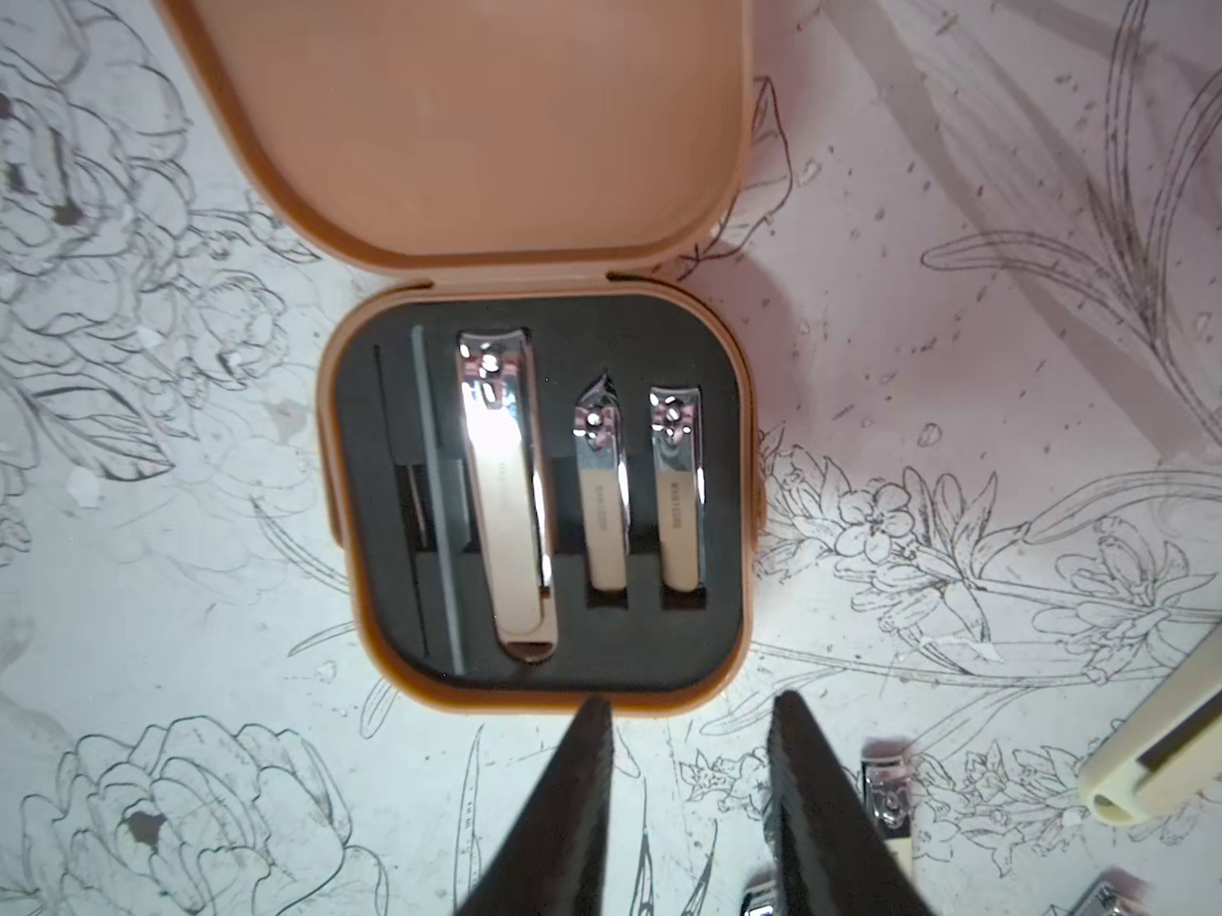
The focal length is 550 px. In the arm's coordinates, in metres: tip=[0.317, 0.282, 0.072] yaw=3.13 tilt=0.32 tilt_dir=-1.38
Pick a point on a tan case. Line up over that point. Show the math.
Tan case: at (482, 103)
Where the gripper would land: (707, 586)
Gap right in the picture ≈ -0.048 m
Gap up in the picture ≈ 0.106 m
Picture right, in the arm's axes = (cos(yaw), sin(yaw)) = (cos(3.13), sin(3.13)) = (-1.000, 0.012)
Picture up, in the arm's axes = (-sin(yaw), cos(yaw)) = (-0.012, -1.000)
Move = gap right × picture right + gap up × picture up = -0.048 × (-1.000, 0.012) + 0.106 × (-0.012, -1.000) = (0.047, -0.107) m
Target = tip + move = (0.317, 0.282) + (0.047, -0.107) = (0.364, 0.175) m
Length of the move = √(0.047² + (-0.107)²) = 0.117 m
Already lined up (within 0.02 m)? 0.117 ≥ 0.02, so no
